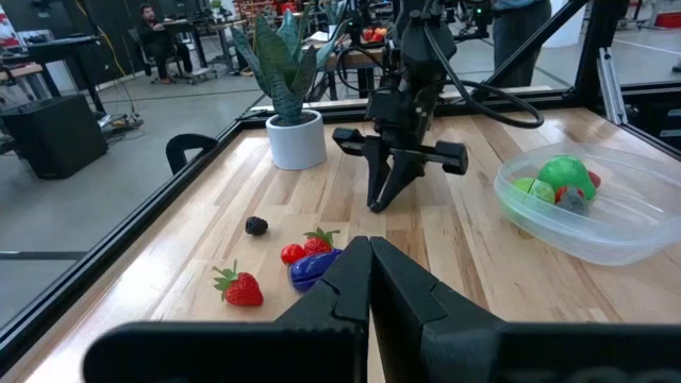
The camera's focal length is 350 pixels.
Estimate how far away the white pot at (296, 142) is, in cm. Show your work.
True size ≈ 8.8 cm
Edge pixels: (271, 145), (324, 135)
Size in the image = √((324 - 271)² + (145 - 135)²) = 54 px
Distance = focal length × true size / size in the image = 350 × 8.8 / 54 = 57.0 cm
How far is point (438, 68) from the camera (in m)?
0.380
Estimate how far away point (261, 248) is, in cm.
38.3
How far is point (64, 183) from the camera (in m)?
2.852
